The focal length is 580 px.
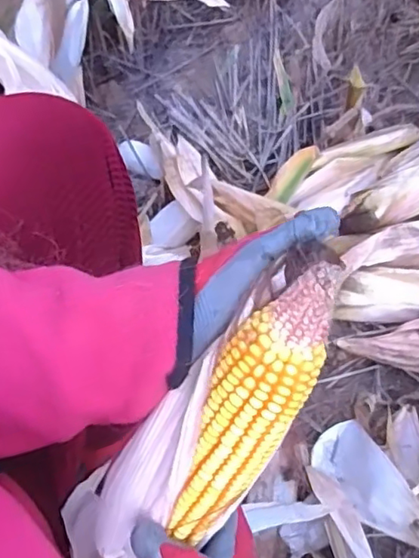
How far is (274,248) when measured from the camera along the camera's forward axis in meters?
0.343

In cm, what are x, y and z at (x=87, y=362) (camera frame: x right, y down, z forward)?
(-6.5, 4.6, 32.7)

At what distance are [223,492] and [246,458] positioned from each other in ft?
0.089

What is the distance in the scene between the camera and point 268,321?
0.975 feet

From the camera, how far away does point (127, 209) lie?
494 millimetres

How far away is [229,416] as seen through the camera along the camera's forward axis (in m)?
0.302

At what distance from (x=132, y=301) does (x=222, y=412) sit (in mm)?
79

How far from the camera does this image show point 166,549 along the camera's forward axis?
324mm

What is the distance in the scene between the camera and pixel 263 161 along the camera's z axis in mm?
903

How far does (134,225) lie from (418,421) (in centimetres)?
47.2

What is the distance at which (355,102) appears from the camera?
79.6 cm

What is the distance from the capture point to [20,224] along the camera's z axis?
0.435 metres

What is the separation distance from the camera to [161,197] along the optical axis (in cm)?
84.7

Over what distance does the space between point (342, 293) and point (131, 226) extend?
385 mm

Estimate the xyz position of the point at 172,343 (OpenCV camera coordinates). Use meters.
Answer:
(-0.019, 0.035, 0.316)

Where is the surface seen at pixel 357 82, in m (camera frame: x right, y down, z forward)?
(0.196, -0.257, 0.753)

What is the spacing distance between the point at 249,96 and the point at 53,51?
0.290 m

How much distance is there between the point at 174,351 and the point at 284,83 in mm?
726

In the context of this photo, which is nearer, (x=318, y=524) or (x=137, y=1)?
(x=318, y=524)
